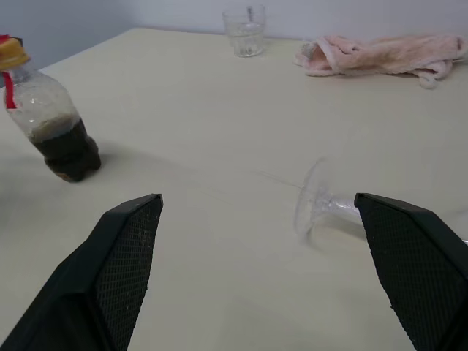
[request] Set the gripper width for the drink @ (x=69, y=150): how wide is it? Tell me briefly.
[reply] Something like 0.057 m.
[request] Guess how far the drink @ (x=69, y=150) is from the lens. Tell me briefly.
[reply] Looks like 0.331 m.
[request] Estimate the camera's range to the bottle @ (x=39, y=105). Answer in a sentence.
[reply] I'd say 0.296 m.
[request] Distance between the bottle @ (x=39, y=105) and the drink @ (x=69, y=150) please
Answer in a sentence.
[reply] The distance is about 0.057 m.
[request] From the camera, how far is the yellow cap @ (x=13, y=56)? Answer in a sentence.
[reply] I'd estimate 0.275 m.
